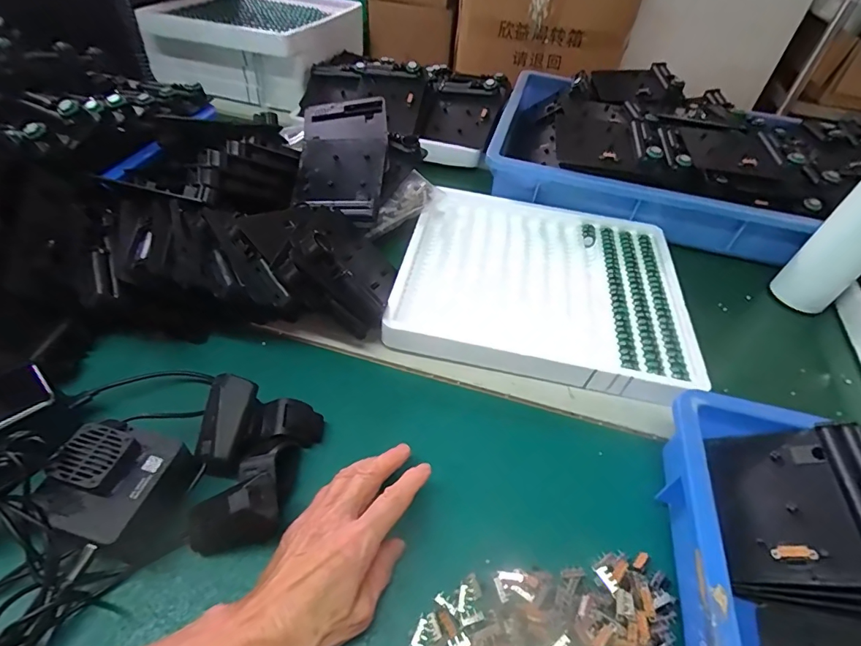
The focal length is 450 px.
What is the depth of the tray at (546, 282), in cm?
53.3
